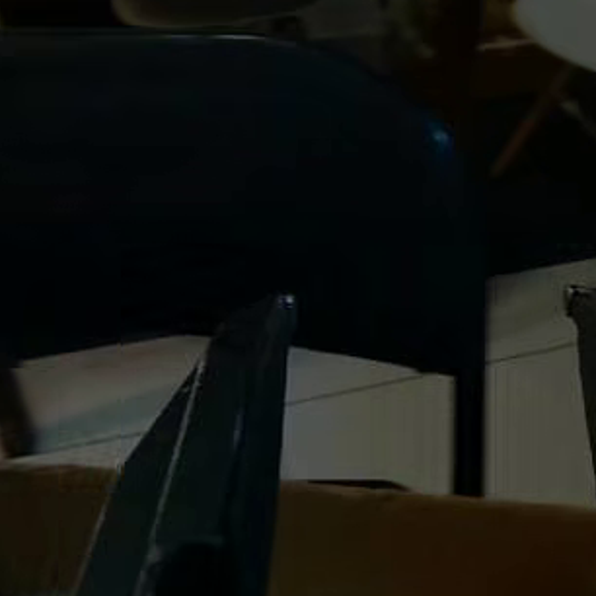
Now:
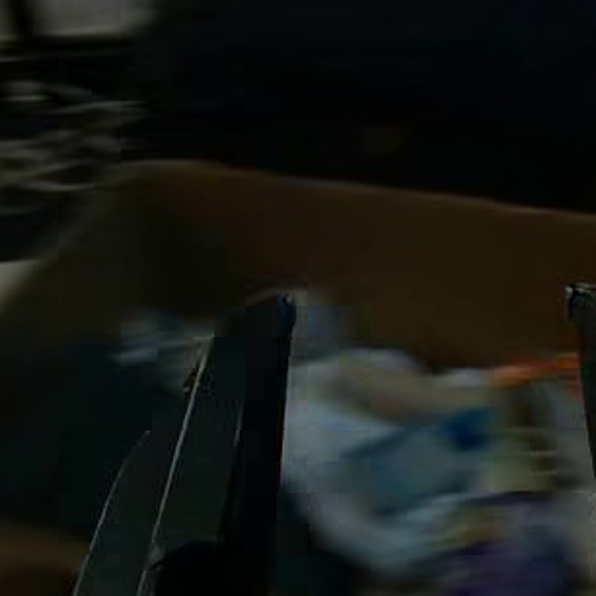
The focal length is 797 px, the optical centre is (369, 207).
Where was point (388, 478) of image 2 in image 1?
out of view
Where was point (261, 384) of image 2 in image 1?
on the gripper
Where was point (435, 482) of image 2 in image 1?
out of view
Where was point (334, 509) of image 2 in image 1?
out of view
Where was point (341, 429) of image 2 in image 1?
out of view
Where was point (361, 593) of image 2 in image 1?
out of view
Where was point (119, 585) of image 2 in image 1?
on the gripper
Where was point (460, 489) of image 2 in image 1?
out of view
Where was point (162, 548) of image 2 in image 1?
on the gripper
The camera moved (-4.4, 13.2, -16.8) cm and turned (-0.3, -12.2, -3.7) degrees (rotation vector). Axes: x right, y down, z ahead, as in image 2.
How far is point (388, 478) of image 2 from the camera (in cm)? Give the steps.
Match in image 1: out of view, so can't triangulate
Estimated depth ≈ 47.5 cm
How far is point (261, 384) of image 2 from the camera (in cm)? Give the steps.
Match in image 1: it moves with the camera, so can't triangulate
Estimated depth ≈ 8.5 cm
